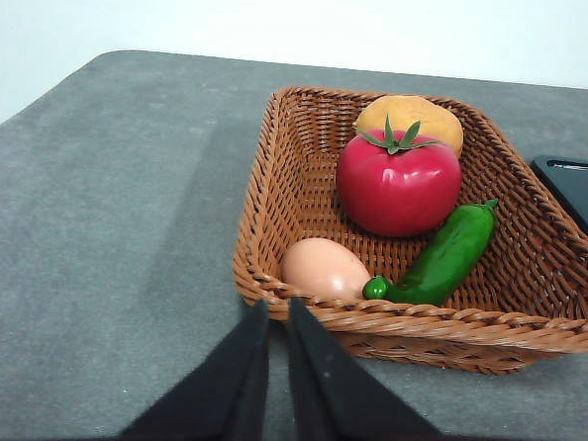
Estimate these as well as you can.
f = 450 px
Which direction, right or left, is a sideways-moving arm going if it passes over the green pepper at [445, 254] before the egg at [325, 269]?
Left.

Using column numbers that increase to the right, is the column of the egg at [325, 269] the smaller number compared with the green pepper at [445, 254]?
Yes.

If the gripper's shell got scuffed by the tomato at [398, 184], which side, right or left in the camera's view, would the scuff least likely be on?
Left.

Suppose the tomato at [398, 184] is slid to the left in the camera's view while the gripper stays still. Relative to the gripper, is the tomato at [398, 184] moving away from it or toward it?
Toward it.

